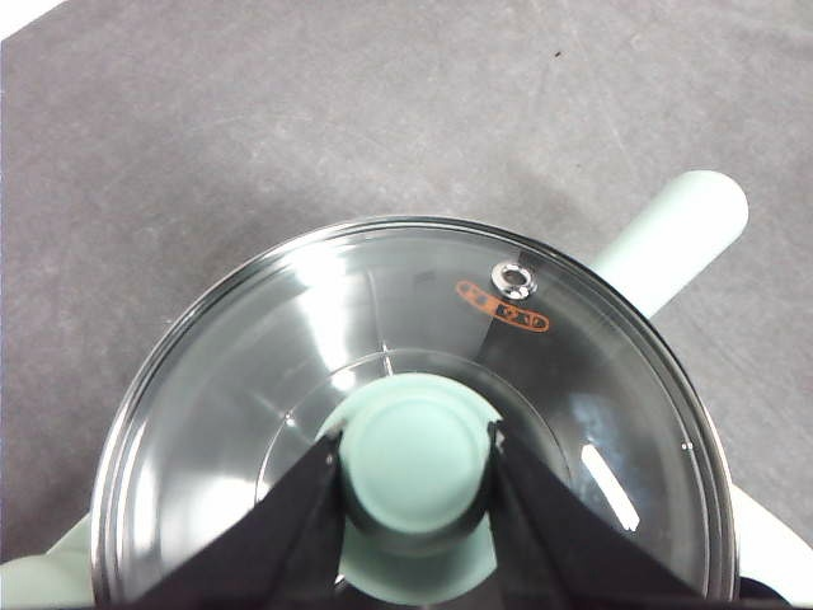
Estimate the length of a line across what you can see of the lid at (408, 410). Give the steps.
True span ≈ 15.4 cm
Opposite edges: (120, 410), (703, 410)
Span in the image = 703 - 120 = 583 px
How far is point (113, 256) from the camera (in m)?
0.331
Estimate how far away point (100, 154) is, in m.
0.358
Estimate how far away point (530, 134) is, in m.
0.369
